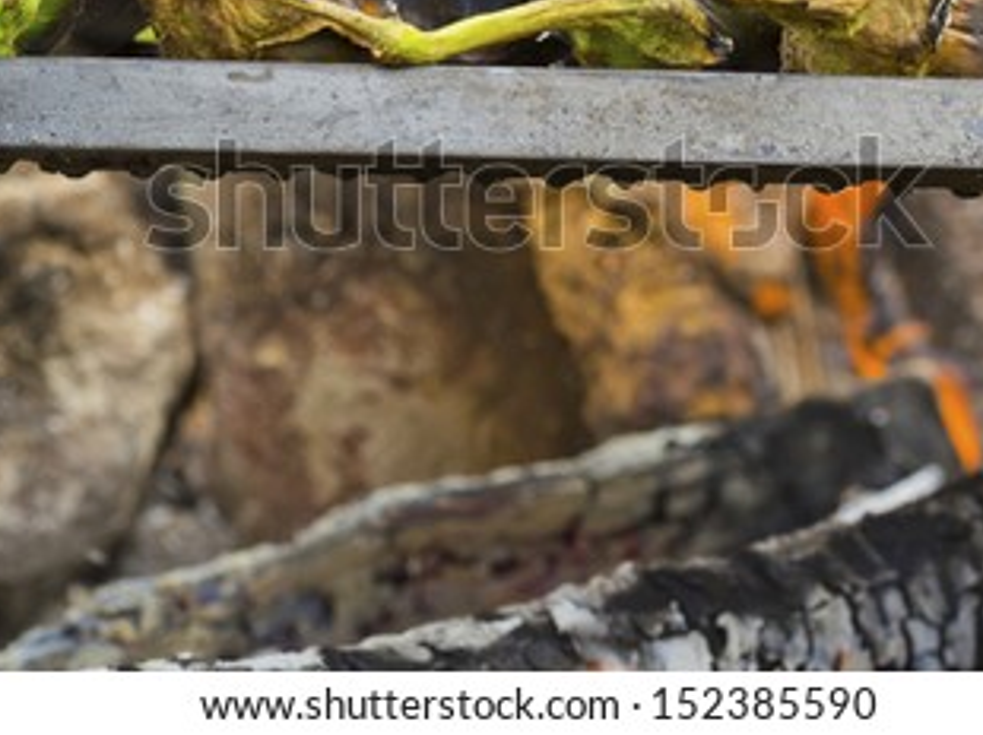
Looking at this photo, is the rock at pixel (366, 343) farther from the camera than the wood log at pixel (508, 533)? Return a boolean. -> true
For this image, determine the depth of the spot at pixel (347, 340). Tell me briefly. -> It's about 1.52 meters away.
How much distance lies between the rock at pixel (366, 343) and the spot at pixel (239, 457), point to point? Tell me briefly. -> I'd say 0.08 meters.
How far away from the viewer does the spot at pixel (267, 334) sit? Tell me briefly. -> 1.52 meters.
Give me the depth of the spot at pixel (369, 302). Tell me briefly. -> Its depth is about 1.52 meters.
Please tell me the depth of the spot at pixel (239, 457) as seen from the camera. Tell me briefly. -> I'd estimate 1.53 meters.
